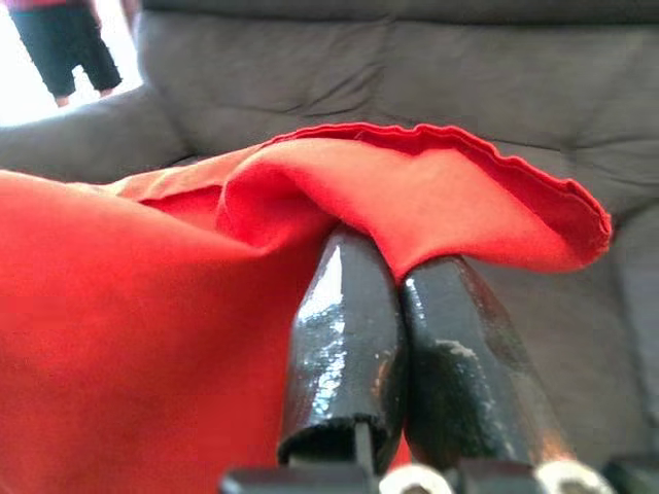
> Can you see whether point (580, 155) or point (7, 226) is farther from the camera? Answer in JSON.
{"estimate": "point (580, 155)"}
> Can you see whether point (350, 35) or point (470, 185) is farther from the camera? Answer in JSON.
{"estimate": "point (350, 35)"}
> which one is more distant point (113, 148) or point (434, 197)
Answer in JSON.
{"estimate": "point (113, 148)"}
> what depth is point (98, 245) at
(in centimetres) Answer in JSON.
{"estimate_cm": 8.8}
> Say how far point (98, 245) is from point (470, 185). (in centimetres) Answer in JSON.
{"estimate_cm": 7.7}
